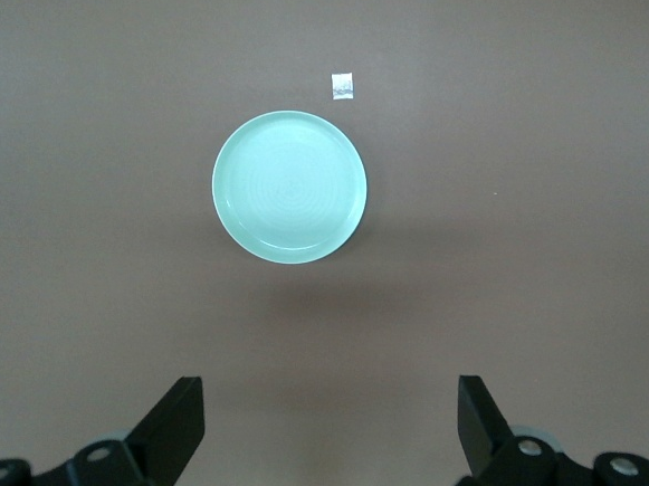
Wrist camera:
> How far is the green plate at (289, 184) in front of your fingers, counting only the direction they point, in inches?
Roughly 14.7 in ahead of the tips.
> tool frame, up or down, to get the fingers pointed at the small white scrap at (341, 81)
Move up.
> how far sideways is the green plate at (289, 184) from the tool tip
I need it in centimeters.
Approximately 7.5 cm left.
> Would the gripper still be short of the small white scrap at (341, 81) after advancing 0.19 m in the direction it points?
yes
